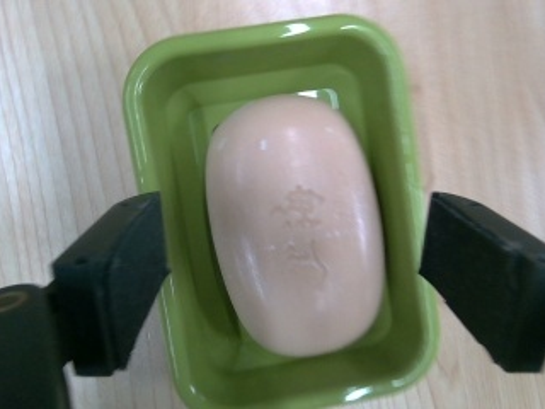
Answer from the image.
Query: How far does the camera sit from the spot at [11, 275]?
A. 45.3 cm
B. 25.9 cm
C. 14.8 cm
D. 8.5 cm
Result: C
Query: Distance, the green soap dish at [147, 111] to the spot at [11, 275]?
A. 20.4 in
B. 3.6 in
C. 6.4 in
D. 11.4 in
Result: B
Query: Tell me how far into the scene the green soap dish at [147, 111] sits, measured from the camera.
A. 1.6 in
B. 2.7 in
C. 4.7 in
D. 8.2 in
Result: C
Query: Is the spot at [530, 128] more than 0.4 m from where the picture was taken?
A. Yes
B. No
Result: B
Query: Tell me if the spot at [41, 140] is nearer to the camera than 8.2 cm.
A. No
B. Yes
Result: A
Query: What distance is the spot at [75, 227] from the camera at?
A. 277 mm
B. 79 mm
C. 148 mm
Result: C
